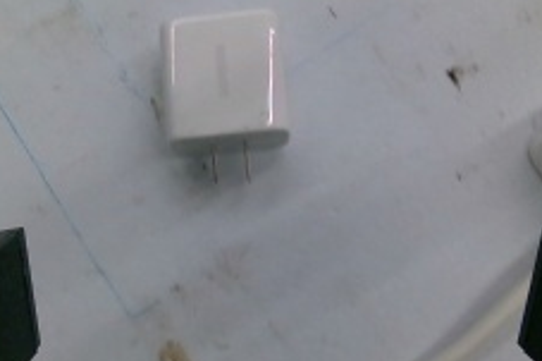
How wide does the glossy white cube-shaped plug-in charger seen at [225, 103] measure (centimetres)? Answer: The glossy white cube-shaped plug-in charger seen at [225, 103] is approximately 4.4 cm in width.
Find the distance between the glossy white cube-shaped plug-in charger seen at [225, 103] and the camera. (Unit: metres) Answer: The distance from the camera to the glossy white cube-shaped plug-in charger seen at [225, 103] is 0.195 m.
